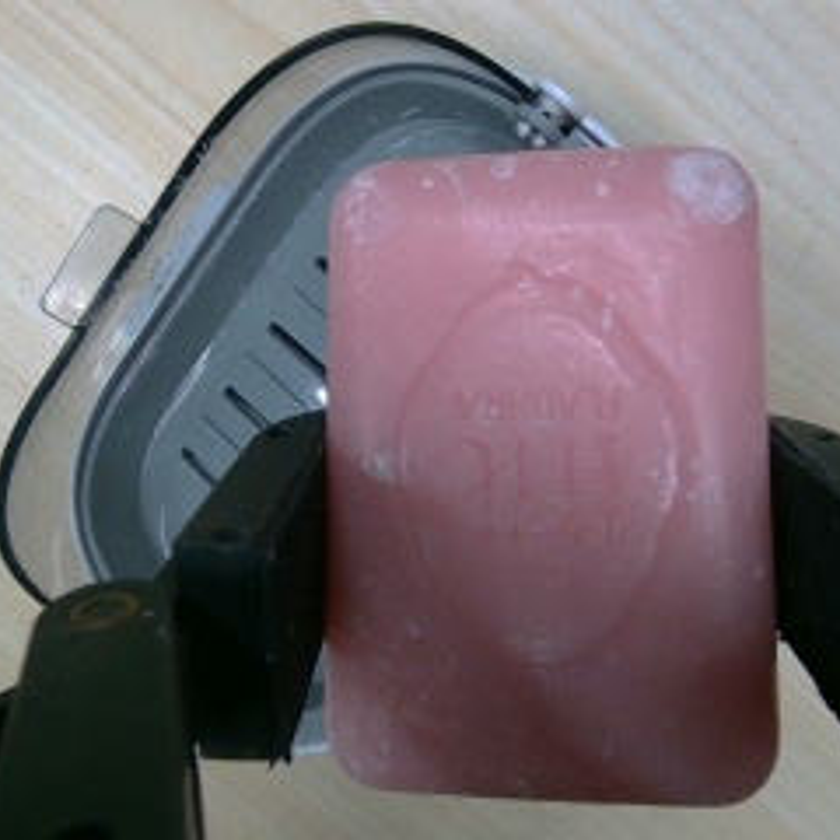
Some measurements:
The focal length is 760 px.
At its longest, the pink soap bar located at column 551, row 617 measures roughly 71 mm.
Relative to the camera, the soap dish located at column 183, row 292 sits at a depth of 146 mm.
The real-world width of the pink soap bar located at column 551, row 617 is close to 48 mm.
